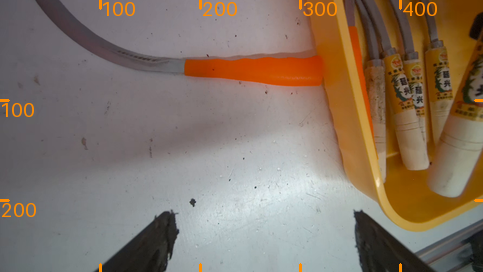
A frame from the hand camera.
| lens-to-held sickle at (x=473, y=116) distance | 141 millimeters |
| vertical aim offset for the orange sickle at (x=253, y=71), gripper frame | up by 44 millimeters |
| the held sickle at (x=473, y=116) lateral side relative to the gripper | right |
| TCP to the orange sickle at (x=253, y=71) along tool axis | 128 millimeters |
